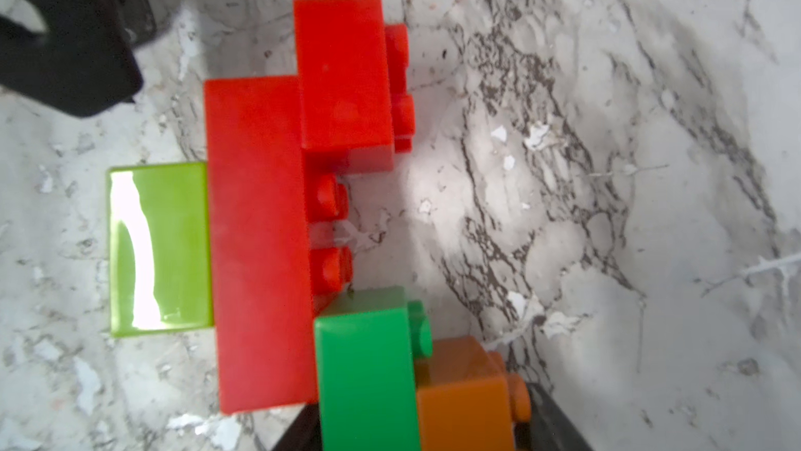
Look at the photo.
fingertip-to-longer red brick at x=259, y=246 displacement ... Left: 0.03 metres / up: 0.05 metres / back: 0.00 metres.
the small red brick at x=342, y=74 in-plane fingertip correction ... Left: 0.02 metres / up: 0.08 metres.
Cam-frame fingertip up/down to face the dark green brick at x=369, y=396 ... Up.
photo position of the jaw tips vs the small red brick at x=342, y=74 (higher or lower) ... Lower.
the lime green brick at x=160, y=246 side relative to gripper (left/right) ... Left.
